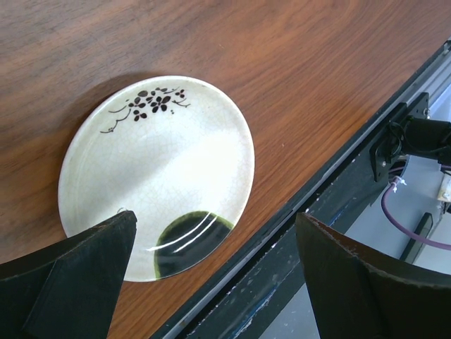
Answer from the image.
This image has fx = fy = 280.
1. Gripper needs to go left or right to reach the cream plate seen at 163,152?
Left.
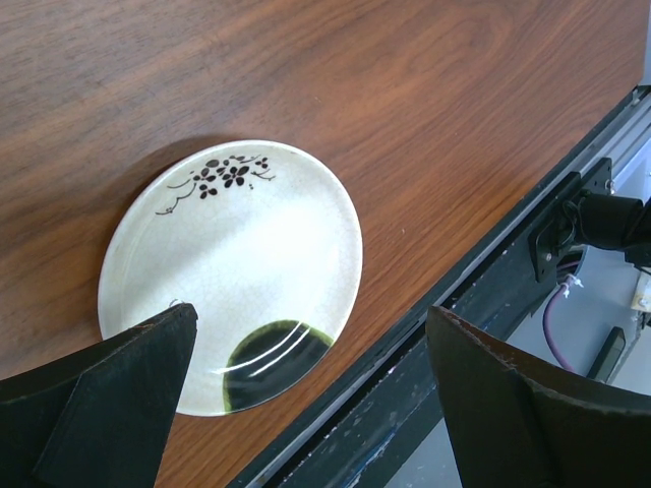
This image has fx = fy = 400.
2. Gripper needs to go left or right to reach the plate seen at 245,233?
Left.
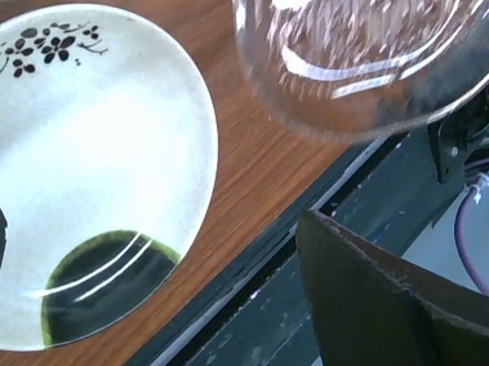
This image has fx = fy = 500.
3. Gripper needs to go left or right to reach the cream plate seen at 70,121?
Left.
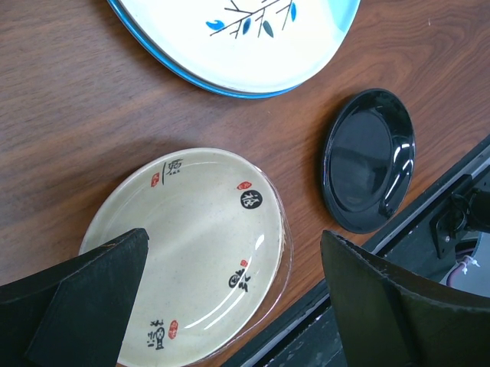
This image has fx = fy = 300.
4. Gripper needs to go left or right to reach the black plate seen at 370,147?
Right.
